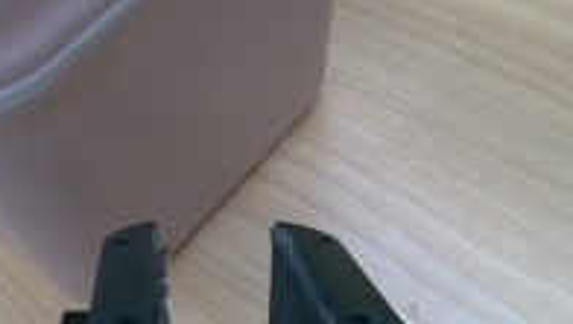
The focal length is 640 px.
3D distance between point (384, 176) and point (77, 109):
15.2 cm
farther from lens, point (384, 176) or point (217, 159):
point (384, 176)
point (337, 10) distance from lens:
32.1 cm
